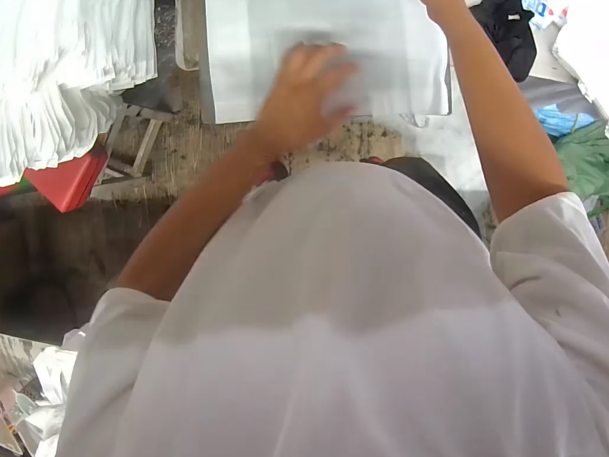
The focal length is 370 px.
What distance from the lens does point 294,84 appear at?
1.341 ft

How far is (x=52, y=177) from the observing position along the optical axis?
0.820 metres

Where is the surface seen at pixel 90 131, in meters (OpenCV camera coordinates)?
(-0.389, -0.180, 0.565)

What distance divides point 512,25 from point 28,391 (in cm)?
133.1

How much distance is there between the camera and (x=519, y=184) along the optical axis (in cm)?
30.1

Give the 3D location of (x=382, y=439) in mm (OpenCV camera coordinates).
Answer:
(39, 104, 156)

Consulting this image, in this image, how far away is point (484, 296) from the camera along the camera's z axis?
22.2 centimetres

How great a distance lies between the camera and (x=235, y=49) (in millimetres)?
470

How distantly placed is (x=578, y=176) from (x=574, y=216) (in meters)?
1.416

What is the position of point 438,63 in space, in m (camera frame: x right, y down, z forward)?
(0.195, -0.240, 0.465)

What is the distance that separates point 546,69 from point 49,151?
2.989ft

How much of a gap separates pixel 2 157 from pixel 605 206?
2070 millimetres

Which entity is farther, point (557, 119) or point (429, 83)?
point (557, 119)

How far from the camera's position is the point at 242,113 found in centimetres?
50.5

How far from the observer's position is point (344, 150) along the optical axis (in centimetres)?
132.0

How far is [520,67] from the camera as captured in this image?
0.553 m

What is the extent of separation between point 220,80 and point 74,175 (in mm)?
576

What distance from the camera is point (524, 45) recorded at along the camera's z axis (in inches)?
21.26

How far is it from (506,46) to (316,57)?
400mm
